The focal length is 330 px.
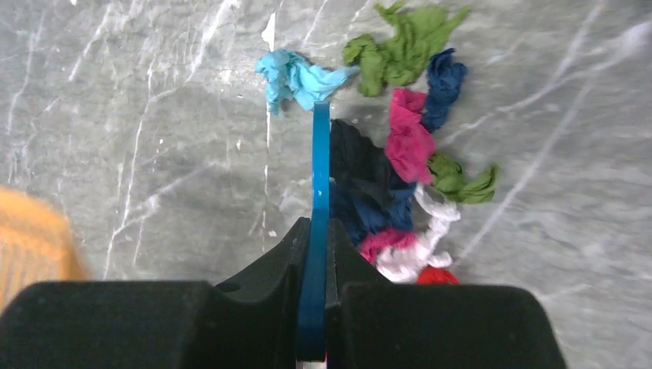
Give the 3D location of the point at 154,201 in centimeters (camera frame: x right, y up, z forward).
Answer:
(-16.8, -1.8, 31.3)

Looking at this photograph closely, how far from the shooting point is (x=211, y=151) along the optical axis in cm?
28.5

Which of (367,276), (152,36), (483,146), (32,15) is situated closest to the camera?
(367,276)

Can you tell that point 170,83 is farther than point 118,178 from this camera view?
No

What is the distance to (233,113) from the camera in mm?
271

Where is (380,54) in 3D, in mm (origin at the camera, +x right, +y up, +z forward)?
(33, 86, 223)

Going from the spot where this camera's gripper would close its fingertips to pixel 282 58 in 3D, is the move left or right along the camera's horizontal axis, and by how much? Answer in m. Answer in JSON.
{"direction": "left", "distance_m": 0.030}

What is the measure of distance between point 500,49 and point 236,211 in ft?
0.78

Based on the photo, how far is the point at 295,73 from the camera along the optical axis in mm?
244

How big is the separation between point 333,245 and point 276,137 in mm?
175

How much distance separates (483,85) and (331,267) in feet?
0.62

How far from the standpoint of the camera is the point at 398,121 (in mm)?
228

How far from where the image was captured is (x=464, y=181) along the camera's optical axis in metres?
0.24

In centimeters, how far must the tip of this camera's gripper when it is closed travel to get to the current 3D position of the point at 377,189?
8.9

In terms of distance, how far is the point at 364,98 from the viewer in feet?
0.80

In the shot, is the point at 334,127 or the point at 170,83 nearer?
the point at 334,127

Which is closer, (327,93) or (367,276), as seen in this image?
(367,276)

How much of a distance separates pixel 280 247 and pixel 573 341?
274 mm

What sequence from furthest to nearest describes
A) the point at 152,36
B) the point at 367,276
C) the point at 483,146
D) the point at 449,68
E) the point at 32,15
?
the point at 32,15, the point at 152,36, the point at 483,146, the point at 449,68, the point at 367,276

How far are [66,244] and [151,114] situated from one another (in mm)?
147

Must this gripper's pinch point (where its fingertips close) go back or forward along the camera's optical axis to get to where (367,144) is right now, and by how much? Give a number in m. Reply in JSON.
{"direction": "forward", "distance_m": 0.097}

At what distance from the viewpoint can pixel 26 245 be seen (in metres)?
0.17

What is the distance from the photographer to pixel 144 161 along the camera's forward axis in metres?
0.30

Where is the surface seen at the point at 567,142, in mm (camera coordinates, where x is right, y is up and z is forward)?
(158, 27, 222)

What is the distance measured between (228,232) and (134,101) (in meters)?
0.14

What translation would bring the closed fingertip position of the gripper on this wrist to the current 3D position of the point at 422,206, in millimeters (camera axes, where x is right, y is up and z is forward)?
(74, 1, 101)

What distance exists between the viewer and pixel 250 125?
0.887 ft
